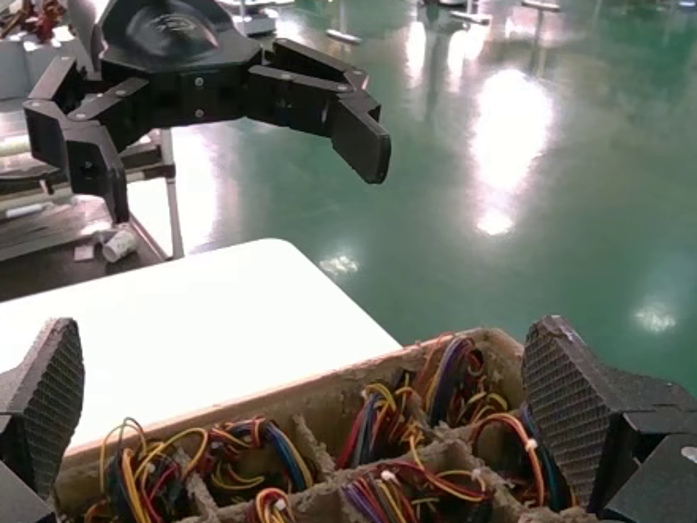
In camera coordinates, the point at [119, 259] has a depth of 174.7 centimetres.
The point at [179, 330] lies at a distance from the point at [144, 65] of about 76.6 centimetres.
In this image, the depth of the point at [179, 330] is roughly 102.3 centimetres.
